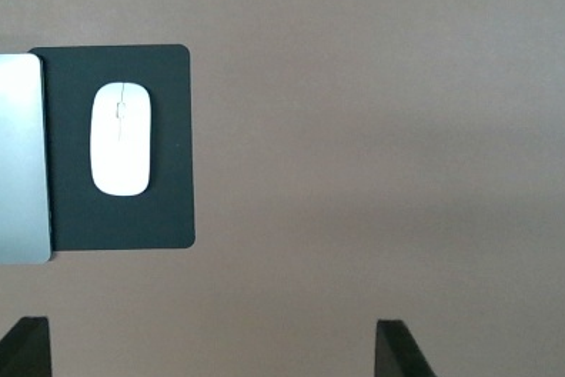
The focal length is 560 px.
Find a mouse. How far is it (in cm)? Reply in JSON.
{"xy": [120, 114], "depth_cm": 54.5}
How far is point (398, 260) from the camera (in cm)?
57.8
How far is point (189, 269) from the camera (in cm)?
57.4
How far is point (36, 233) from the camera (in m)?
0.563
